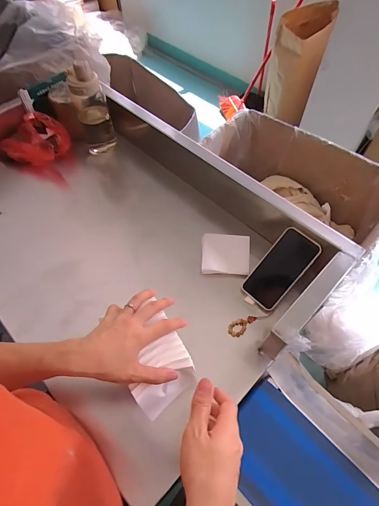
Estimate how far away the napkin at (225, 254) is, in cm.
62.8
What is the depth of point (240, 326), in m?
0.56
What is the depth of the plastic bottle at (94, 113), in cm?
72.6
